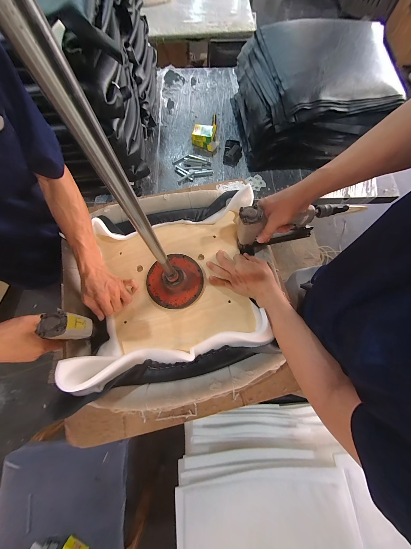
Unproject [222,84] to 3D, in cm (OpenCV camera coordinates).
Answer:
(10.3, -120.2, 122.3)

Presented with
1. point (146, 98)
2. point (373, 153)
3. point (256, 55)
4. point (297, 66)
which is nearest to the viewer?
point (373, 153)

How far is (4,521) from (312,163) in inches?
75.29

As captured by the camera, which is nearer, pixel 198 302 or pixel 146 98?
pixel 198 302

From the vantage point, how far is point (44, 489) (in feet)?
2.142

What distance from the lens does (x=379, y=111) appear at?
0.807 metres

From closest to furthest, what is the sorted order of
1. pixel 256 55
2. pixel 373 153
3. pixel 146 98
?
1. pixel 373 153
2. pixel 256 55
3. pixel 146 98

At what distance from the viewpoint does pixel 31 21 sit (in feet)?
0.266

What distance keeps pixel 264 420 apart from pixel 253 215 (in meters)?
1.128

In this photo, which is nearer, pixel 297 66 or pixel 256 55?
pixel 297 66

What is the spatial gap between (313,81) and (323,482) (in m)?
1.493

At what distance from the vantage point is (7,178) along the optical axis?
1.149 feet

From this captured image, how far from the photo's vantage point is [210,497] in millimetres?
673

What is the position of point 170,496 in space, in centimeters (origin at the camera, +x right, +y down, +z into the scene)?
(-21.0, 130.9, 110.6)

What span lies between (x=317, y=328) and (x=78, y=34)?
0.878 meters

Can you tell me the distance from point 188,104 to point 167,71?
12.58 inches

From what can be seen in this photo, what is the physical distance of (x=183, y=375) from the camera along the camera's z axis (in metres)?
0.437

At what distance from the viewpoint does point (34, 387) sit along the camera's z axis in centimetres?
138.2

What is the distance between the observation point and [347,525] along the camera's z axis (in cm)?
61.1

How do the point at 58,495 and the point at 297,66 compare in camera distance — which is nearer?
the point at 58,495

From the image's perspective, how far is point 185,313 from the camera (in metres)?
0.475

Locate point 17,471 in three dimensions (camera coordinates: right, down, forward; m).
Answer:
(-0.676, 0.709, 0.668)

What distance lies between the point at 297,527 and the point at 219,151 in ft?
5.354
